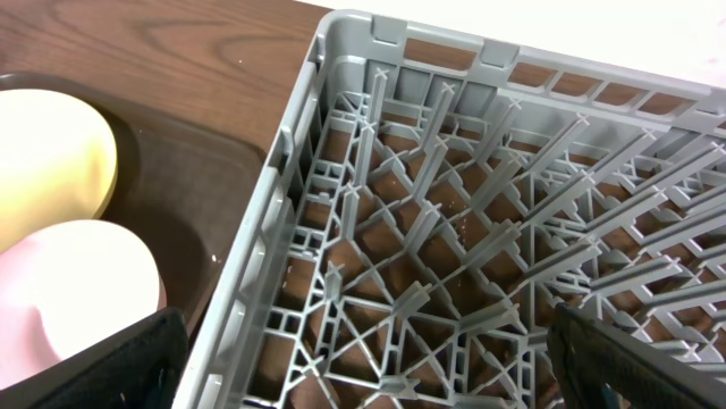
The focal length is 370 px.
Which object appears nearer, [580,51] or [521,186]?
[521,186]

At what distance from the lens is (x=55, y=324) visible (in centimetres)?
26.5

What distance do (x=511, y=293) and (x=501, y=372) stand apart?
0.197 ft

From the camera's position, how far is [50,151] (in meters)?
0.33

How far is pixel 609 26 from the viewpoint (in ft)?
1.32

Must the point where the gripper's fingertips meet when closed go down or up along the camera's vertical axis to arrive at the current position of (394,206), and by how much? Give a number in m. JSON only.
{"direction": "up", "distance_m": 0.032}

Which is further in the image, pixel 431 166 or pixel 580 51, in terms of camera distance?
pixel 580 51

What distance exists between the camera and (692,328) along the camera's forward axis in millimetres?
289

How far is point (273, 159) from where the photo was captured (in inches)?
9.44

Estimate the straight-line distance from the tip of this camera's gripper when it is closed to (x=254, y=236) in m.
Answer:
0.14

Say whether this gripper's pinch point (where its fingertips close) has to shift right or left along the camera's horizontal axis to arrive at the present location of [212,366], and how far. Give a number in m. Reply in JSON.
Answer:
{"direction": "left", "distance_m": 0.078}

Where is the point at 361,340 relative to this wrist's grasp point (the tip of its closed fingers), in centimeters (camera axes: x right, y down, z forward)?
(0.1, 6.6, 17.4)

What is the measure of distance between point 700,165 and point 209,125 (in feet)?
1.41

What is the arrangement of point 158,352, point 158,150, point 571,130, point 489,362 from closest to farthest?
point 158,352
point 489,362
point 571,130
point 158,150

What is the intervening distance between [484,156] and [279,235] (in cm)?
20.8

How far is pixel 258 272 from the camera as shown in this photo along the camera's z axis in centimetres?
23.9

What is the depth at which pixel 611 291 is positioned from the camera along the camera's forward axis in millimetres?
289

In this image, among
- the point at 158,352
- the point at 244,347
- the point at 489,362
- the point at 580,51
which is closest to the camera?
the point at 158,352

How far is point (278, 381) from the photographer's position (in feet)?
0.86

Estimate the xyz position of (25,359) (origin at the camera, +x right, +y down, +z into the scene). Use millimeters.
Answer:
(-231, 108, 253)

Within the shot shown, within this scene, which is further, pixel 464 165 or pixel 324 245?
pixel 464 165

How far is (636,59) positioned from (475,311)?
36.9cm

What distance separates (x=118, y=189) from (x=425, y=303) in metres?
0.28

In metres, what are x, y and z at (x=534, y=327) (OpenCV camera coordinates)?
(0.136, 0.097, 0.284)

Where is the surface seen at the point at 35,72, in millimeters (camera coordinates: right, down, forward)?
(-331, -133, 373)

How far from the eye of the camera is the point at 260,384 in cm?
25.9

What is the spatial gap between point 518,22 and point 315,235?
0.34m
